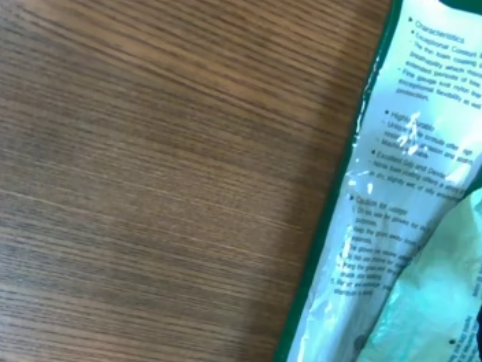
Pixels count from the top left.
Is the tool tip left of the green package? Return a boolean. True
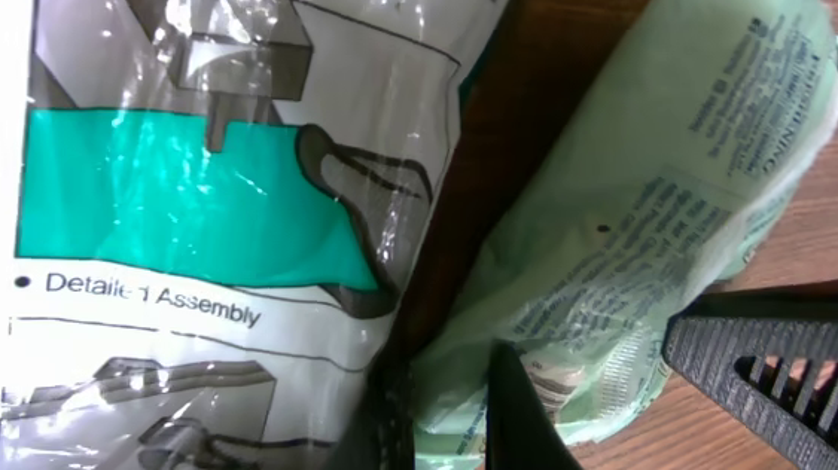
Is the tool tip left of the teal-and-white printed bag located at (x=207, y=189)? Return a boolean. False
